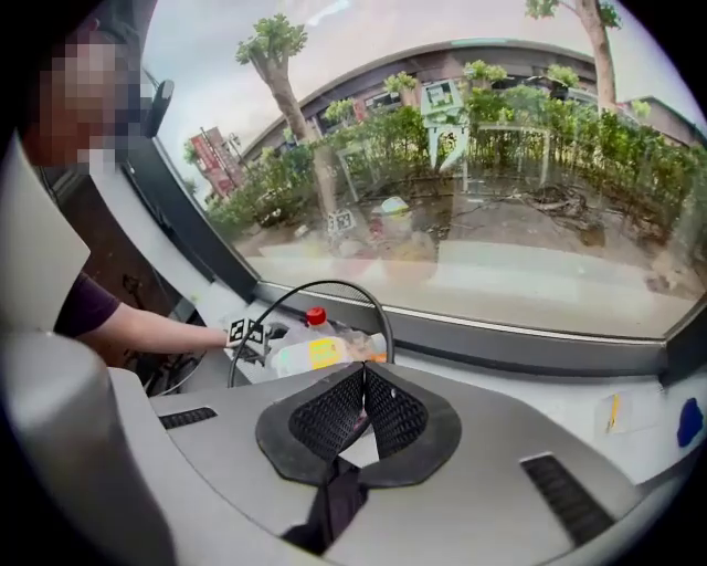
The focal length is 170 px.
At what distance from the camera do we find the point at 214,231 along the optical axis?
531 millimetres

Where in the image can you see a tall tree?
(301, 121)

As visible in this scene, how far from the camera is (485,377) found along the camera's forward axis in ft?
0.84

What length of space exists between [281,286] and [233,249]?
0.27 meters

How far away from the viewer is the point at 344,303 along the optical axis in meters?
0.50

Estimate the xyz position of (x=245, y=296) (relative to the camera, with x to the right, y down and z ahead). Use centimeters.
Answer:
(-52.1, 7.3, 68.9)

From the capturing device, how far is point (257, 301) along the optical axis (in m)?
0.72

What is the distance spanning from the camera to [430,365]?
321mm

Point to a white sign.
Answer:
(442, 100)

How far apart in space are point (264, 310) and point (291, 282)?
17.6cm

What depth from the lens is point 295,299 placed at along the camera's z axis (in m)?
0.58

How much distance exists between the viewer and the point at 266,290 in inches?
26.71

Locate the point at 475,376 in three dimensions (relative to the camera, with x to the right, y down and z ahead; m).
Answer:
(0.237, 0.192, 0.267)

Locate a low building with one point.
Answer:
(363, 79)

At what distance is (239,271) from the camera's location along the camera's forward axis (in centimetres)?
64.0
